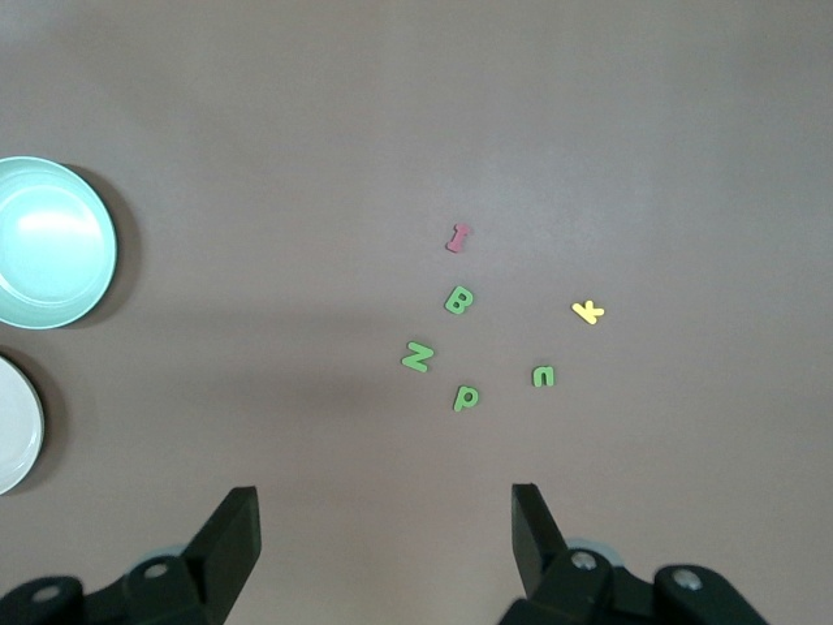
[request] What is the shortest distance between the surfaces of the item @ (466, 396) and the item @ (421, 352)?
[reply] 0.046 m
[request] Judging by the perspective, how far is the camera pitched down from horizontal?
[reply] 83 degrees
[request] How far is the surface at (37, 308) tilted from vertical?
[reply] 58 degrees
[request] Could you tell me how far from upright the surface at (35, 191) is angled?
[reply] 85 degrees
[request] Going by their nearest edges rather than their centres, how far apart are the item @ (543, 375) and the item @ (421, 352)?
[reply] 0.121 m
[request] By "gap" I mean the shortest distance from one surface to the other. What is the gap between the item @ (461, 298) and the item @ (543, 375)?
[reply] 0.110 m
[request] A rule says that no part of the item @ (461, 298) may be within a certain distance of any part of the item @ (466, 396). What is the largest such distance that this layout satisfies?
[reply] 0.089 m
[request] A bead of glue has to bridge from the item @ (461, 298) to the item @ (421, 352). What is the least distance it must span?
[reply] 0.051 m
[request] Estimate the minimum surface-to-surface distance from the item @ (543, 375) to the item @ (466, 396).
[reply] 0.067 m
